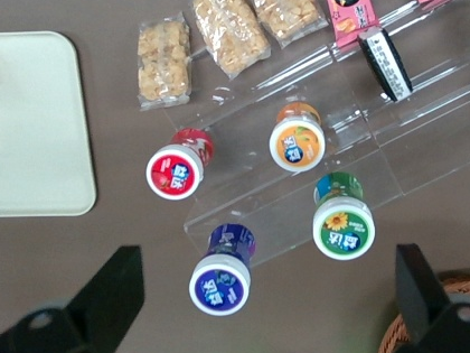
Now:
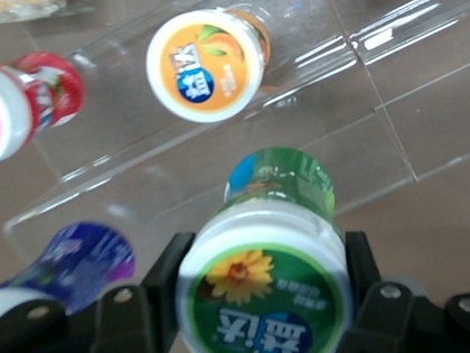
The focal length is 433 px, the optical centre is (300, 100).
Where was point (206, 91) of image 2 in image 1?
[299, 157]
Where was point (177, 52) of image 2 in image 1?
[285, 139]
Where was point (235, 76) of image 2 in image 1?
[313, 150]
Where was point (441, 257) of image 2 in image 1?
[425, 239]
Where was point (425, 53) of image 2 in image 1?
[409, 112]
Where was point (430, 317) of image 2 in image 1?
on the gripper
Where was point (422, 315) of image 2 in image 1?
on the gripper
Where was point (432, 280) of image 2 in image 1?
hidden
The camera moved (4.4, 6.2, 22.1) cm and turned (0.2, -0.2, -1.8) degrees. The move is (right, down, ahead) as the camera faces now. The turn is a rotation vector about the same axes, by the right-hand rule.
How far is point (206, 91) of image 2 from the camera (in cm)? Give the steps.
Same point in image 1: (299, 157)
Lens distortion: small
Without the rotation = (299, 157) rotated by (-0.2, 0.2, 1.8) degrees = (299, 159)
Parallax in x = 299 - 206 = 93 px
Pixels from centre = 299 - 300 = -1 px
Depth = (focal length · move right - pixels from centre · move ahead) / parallax = (433 · 4.4 - (-1) · 22.1) / 93 = (1905.2 - (-22.1)) / 93 = 1927.3 / 93 = 20.7 cm
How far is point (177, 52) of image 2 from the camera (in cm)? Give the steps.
Same point in image 1: (285, 139)
Lens distortion: small
Without the rotation = (285, 139) rotated by (-0.2, 0.2, 1.8) degrees = (285, 140)
Parallax in x = 285 - 177 = 108 px
Pixels from centre = 285 - 300 = -15 px
Depth = (focal length · move right - pixels from centre · move ahead) / parallax = (433 · 4.4 - (-15) · 22.1) / 108 = (1905.2 - (-331.5)) / 108 = 2236.7 / 108 = 20.7 cm
